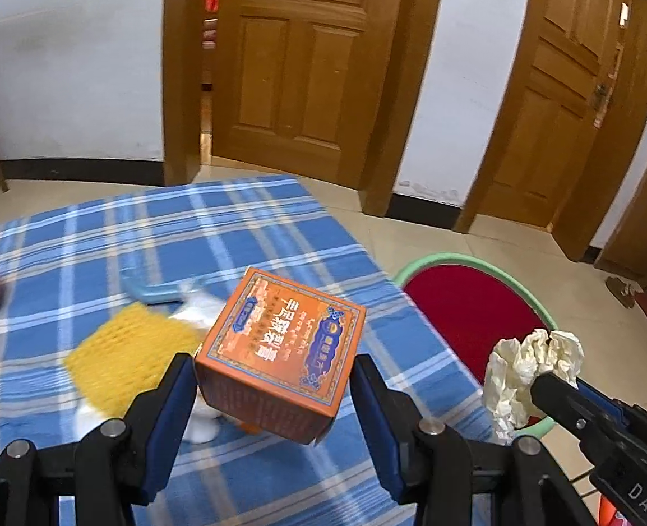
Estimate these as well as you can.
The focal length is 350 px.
What is the direct line distance between the surface at (x=258, y=128) and the surface at (x=279, y=113) in cm?
The surface at (x=258, y=128) and the surface at (x=279, y=113) are 13.4 centimetres apart.

Let me know the depth of the surface at (x=535, y=272). In cm, please.
The range from the camera to the surface at (x=535, y=272) is 149.0 centimetres.

Give the range difference of the surface at (x=279, y=113) relative to the surface at (x=354, y=310). In cm, please.
Depth-wise, the surface at (x=279, y=113) exceeds the surface at (x=354, y=310) by 138.7 centimetres.

What distance separates the surface at (x=296, y=458) from the surface at (x=477, y=432) in cm?
The estimated distance from the surface at (x=477, y=432) to the surface at (x=296, y=458) is 14.2 centimetres.

Does the surface at (x=258, y=128) lie farther from the camera than the surface at (x=95, y=467)?
Yes.

